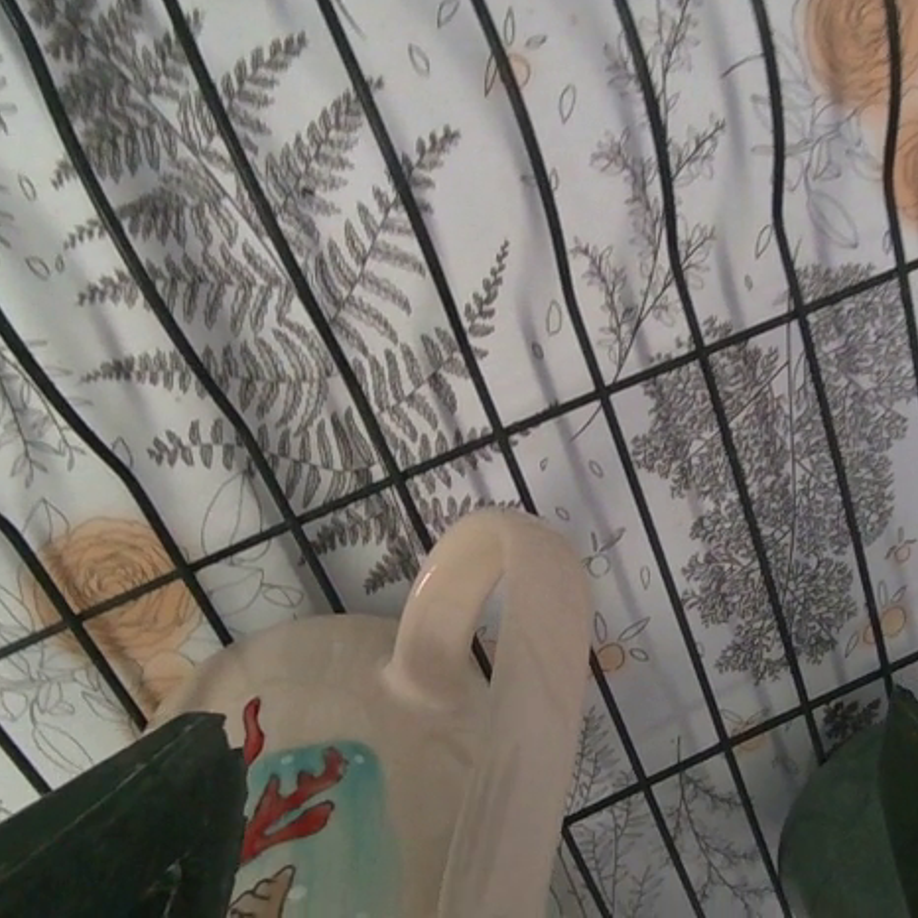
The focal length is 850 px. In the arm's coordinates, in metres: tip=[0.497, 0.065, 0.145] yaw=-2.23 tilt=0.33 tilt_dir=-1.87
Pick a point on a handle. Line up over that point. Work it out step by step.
Handle: at (475, 564)
Going straight down, the gripper lands at: (428, 425)
Gap right in the image ≈ 0.004 m
Gap up in the image ≈ -0.020 m
Image right, in the arm's axes = (cos(yaw), sin(yaw)) = (cos(-2.23), sin(-2.23)) = (-0.612, -0.790)
Image up, in the arm's axes = (-sin(yaw), cos(yaw)) = (0.790, -0.612)
Move = gap right × image right + gap up × image up = 0.004 × (-0.612, -0.790) + (-0.020) × (0.790, -0.612) = (-0.018, 0.009) m
Goal = tip + move = (0.497, 0.065) + (-0.018, 0.009) = (0.479, 0.074) m
Length of the move = √((-0.018)² + 0.009²) = 0.02012 m
Lined up before moving (within 0.02 m)? 0.02012 ≥ 0.02, so no
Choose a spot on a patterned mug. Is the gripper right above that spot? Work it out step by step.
Patterned mug: at (410, 759)
Going straight down, the gripper lands at: (428, 425)
Gap right in the image ≈ -0.016 m
Gap up in the image ≈ -0.044 m
Image right, in the arm's axes = (cos(yaw), sin(yaw)) = (cos(-2.23), sin(-2.23)) = (-0.612, -0.790)
Image up, in the arm's axes = (-sin(yaw), cos(yaw)) = (0.790, -0.612)
Move = gap right × image right + gap up × image up = -0.016 × (-0.612, -0.790) + (-0.044) × (0.790, -0.612) = (-0.025, 0.040) m
Goal = tip + move = (0.497, 0.065) + (-0.025, 0.040) = (0.472, 0.105) m
Length of the move = √((-0.025)² + 0.040²) = 0.047 m
Lined up (within 0.02 m)? 0.047 ≥ 0.02, so no
